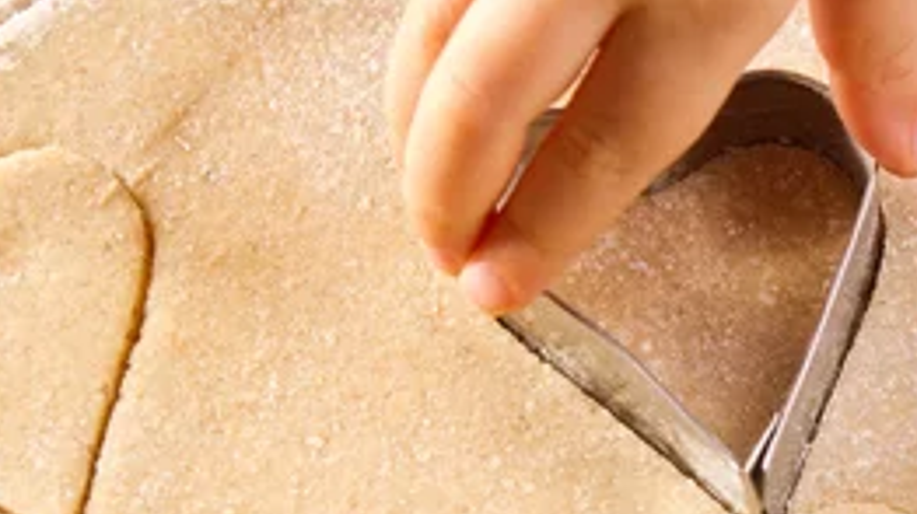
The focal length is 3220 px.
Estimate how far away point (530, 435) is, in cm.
42.1
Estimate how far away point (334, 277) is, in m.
0.435
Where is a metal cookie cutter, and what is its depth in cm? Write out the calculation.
Location: (824, 351)
Edges: (680, 470), (810, 82)
Span in the image = sqrt((810 - 680)^2 + (470 - 82)^2) = 409 px
True span ≈ 5.3 cm
Distance = focal length * true span / span in the image = 3220 * 5.3 / 409 = 41.7 cm
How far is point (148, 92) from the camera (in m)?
0.451
